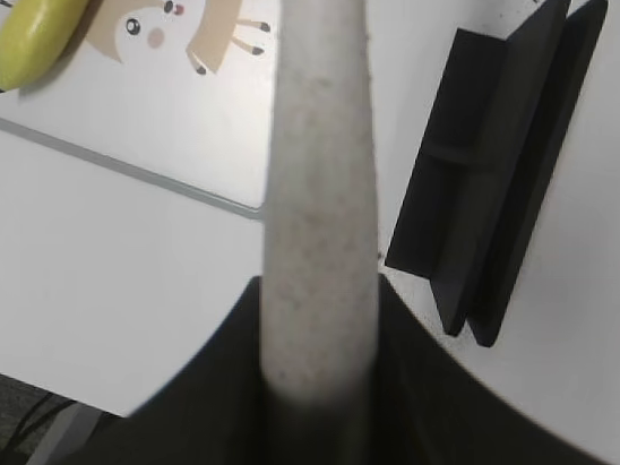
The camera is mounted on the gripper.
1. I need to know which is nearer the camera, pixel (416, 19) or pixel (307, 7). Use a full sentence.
Comparing pixel (416, 19) with pixel (307, 7), the nearer to the camera is pixel (307, 7).
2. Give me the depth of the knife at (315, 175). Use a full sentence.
Relative to the camera, the knife at (315, 175) sits at a depth of 82 mm.
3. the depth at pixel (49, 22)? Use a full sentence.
By my estimate, pixel (49, 22) is 340 mm from the camera.
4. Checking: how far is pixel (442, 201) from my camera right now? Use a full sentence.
By my estimate, pixel (442, 201) is 348 mm from the camera.
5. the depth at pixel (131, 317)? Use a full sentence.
Relative to the camera, pixel (131, 317) sits at a depth of 394 mm.
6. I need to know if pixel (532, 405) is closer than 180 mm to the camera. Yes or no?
No.
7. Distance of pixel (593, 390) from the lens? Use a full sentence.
Measured from the camera, pixel (593, 390) is 353 mm away.
